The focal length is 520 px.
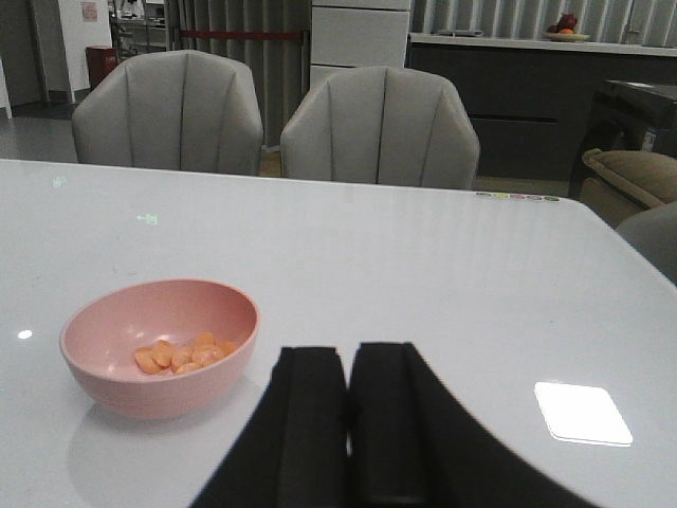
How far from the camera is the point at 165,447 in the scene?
346 mm

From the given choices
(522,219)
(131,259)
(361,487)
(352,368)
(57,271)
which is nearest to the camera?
(361,487)

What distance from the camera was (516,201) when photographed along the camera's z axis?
0.856m

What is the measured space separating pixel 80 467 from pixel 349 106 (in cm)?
110.3

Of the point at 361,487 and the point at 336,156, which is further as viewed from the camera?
the point at 336,156

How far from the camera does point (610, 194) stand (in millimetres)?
1453

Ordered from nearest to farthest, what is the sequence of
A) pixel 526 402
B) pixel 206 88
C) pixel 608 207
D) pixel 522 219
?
1. pixel 526 402
2. pixel 522 219
3. pixel 206 88
4. pixel 608 207

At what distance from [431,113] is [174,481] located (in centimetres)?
110.2

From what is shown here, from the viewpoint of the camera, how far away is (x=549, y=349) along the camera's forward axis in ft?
1.551

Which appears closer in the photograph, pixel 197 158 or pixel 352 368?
pixel 352 368

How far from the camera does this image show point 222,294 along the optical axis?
433 mm

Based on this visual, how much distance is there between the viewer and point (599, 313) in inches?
21.09

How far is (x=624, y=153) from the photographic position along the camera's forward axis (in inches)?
58.98

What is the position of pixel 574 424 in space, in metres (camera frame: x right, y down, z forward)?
(0.175, 0.134, 0.384)

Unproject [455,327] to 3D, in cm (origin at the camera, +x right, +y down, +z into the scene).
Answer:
(11.5, 8.2, 49.9)

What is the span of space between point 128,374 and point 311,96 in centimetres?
98.9

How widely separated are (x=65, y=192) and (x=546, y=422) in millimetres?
735

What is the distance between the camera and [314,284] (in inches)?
22.24

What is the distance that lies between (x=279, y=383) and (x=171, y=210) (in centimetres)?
69.5

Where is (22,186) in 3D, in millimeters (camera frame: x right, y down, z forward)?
(-488, -86, 819)

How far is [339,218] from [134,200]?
0.307m

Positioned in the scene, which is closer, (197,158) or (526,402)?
(526,402)

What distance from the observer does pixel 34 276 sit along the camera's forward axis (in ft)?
1.816
